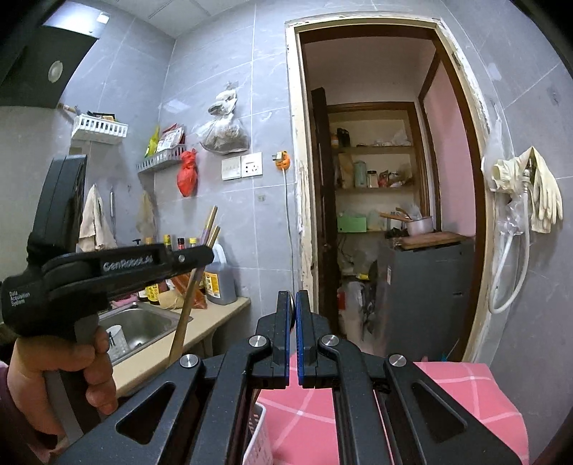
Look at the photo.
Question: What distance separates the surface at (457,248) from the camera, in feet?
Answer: 2.9

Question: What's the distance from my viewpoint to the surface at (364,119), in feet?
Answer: 5.9

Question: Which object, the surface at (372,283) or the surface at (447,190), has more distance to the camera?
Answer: surface at (372,283)

